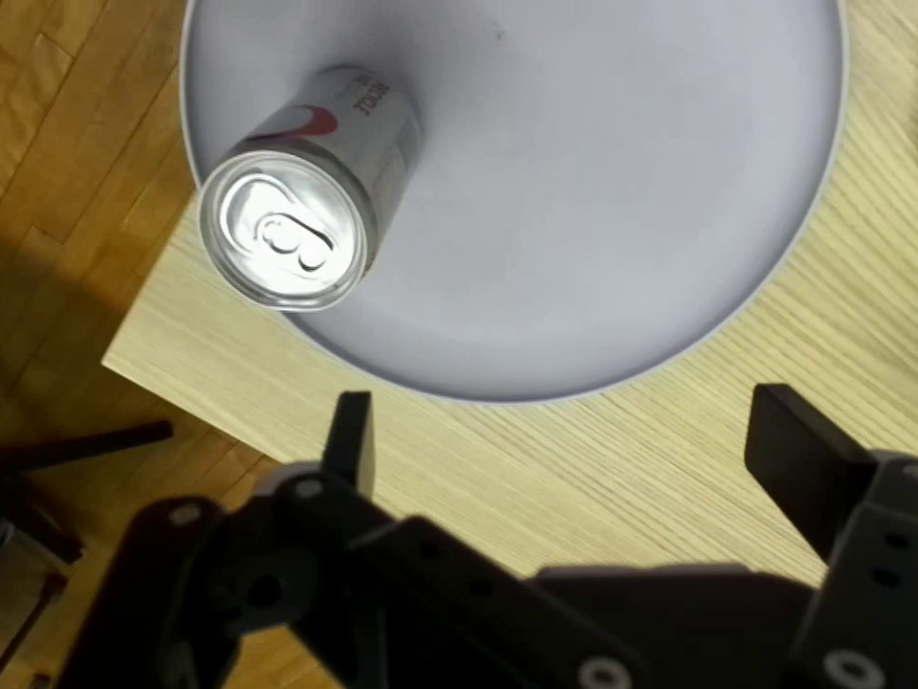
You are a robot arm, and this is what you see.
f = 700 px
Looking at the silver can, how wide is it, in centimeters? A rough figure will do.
5
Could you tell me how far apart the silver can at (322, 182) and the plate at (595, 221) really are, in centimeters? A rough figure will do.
15
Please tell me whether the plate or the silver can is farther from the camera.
plate
